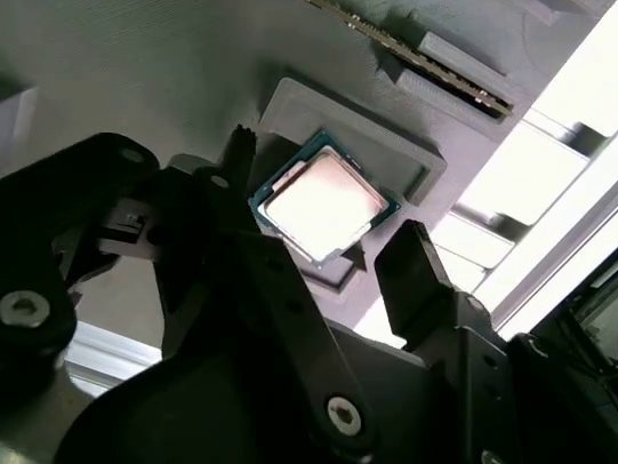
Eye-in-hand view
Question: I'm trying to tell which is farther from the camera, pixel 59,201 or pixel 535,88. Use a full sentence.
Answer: Between pixel 59,201 and pixel 535,88, the object deeper in the scene is pixel 535,88.

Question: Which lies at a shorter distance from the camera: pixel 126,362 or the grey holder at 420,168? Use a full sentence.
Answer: In the depth comparison of pixel 126,362 and the grey holder at 420,168, the closer one is the grey holder at 420,168.

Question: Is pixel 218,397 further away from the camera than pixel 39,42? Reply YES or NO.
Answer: NO

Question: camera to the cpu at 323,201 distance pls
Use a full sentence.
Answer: The photo places the cpu at 323,201 at a depth of 0.146 metres.

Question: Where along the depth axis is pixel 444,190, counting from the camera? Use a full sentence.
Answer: The z-distance from the camera to pixel 444,190 is 0.159 metres.

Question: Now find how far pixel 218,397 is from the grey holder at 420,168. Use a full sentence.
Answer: The estimated distance from pixel 218,397 to the grey holder at 420,168 is 0.102 metres.

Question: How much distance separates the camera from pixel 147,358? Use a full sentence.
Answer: The z-distance from the camera to pixel 147,358 is 0.214 metres.

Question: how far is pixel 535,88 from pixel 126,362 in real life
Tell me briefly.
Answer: Straight-line distance, pixel 126,362 to pixel 535,88: 0.206 metres.

